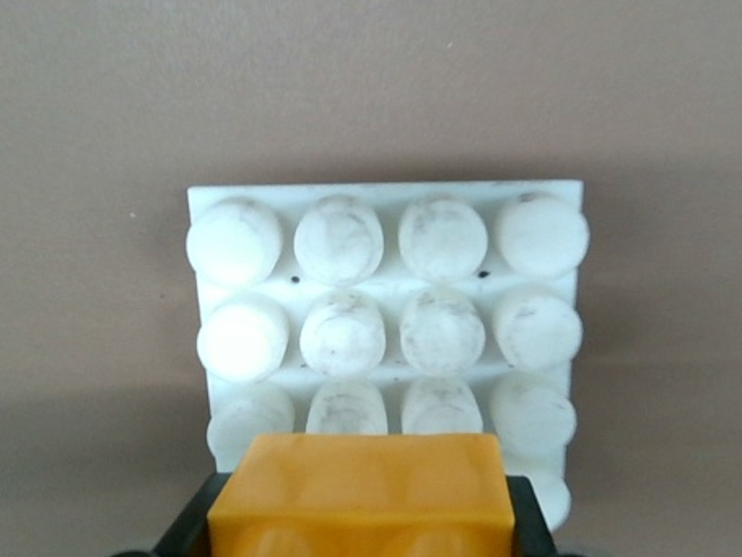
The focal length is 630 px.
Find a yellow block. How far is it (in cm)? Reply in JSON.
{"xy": [360, 520], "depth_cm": 12.0}
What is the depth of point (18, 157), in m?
0.190
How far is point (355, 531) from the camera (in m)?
0.119
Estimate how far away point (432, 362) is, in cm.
18.3
